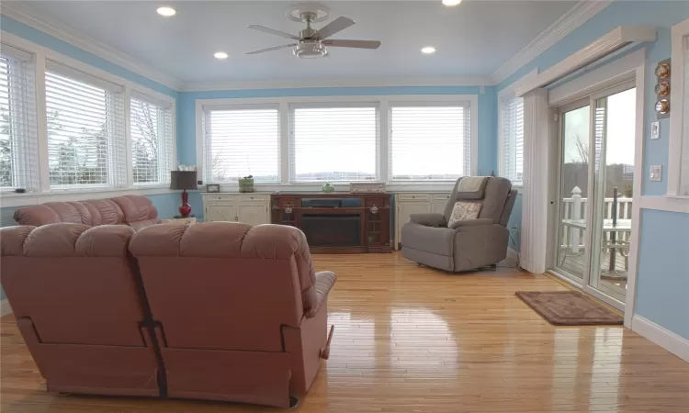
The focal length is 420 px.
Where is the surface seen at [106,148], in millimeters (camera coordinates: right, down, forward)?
(-2826, -691, 4930)

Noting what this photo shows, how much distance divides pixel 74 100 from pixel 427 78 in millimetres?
4660

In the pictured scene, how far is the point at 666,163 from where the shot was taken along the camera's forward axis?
2.77m

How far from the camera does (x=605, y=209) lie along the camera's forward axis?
12.4 feet

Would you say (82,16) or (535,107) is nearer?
(82,16)

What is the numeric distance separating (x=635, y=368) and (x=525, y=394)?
82cm

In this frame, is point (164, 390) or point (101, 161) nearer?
point (164, 390)

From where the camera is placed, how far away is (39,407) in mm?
2080

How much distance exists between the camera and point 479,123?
6.46 metres

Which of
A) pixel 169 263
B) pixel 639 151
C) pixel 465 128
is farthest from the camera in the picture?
pixel 465 128

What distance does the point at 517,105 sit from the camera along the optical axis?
18.7 feet

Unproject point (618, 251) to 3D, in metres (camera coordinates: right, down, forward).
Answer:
(2.44, 0.40, 3.69)

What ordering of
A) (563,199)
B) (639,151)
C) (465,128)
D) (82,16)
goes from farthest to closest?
(465,128) > (563,199) > (82,16) > (639,151)

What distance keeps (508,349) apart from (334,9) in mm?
3072

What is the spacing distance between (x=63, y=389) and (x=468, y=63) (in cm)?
542

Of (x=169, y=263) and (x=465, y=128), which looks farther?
(x=465, y=128)

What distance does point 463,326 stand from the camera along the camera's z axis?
125 inches

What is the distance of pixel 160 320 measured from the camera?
1.95m

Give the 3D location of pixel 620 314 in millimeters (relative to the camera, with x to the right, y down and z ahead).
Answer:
(2243, 877, 3379)

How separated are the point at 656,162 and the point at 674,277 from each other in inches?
30.9

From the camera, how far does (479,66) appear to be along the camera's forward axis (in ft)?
18.7

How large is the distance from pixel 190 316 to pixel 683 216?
293 centimetres

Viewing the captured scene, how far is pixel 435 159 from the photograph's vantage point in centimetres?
661
